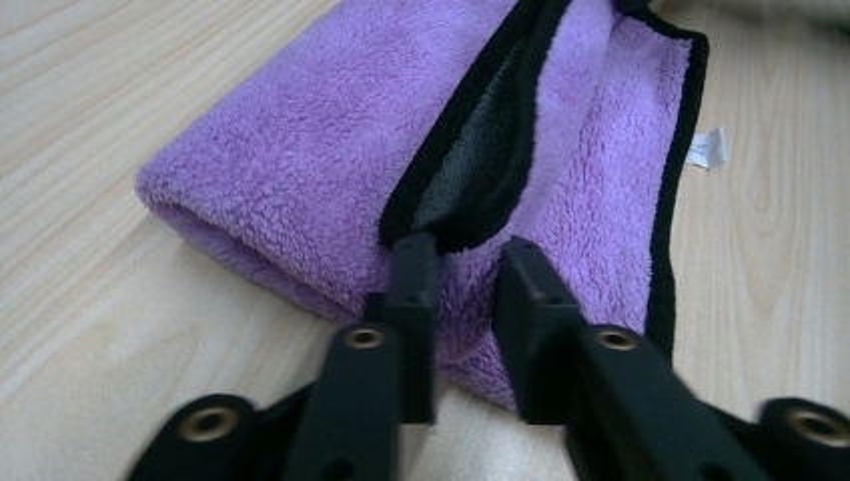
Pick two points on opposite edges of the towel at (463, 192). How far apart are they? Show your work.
Actual span ≈ 17.3 cm
Edge pixels: (158, 155), (669, 217)
Apparent span = sqrt((669 - 158)^2 + (217 - 155)^2) = 515 px
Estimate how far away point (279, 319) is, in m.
0.13
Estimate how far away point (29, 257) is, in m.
0.13
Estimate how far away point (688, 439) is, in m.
0.05
